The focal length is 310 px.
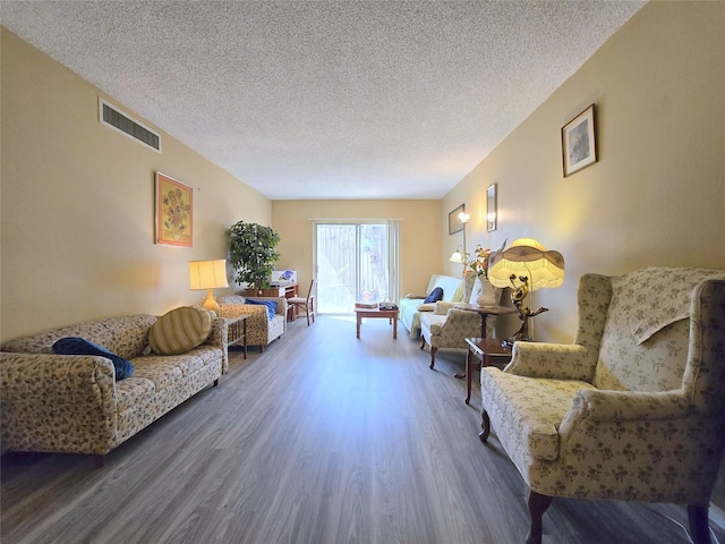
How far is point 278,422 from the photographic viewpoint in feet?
7.54

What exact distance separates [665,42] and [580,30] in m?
0.48

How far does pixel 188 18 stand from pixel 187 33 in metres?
0.14

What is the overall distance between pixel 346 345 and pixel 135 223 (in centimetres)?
292

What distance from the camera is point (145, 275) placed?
3.15m

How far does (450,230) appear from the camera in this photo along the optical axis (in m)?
6.16

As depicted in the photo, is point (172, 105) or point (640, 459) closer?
point (640, 459)

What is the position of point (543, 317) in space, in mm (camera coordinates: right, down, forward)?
(1668, 424, 2857)

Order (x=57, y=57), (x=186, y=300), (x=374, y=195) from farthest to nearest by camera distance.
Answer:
(x=374, y=195)
(x=186, y=300)
(x=57, y=57)

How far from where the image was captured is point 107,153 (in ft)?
8.79

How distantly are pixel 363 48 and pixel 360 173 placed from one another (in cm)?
289

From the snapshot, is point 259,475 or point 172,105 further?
point 172,105

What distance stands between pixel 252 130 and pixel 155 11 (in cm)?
160

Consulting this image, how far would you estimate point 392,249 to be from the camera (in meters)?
6.89

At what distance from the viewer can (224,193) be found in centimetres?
486

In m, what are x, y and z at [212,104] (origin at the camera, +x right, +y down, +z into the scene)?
(-1.37, -1.53, 2.83)

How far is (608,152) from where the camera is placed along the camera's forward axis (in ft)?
6.76

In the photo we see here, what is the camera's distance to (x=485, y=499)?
1550mm

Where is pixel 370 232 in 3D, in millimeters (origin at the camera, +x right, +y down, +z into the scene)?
(193, -888, 7035)

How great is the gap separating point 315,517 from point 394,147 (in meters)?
3.67

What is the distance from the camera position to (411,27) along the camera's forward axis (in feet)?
6.21

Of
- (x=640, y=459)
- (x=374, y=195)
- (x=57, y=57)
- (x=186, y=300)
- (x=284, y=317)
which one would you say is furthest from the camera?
(x=374, y=195)

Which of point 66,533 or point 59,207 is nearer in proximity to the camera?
point 66,533
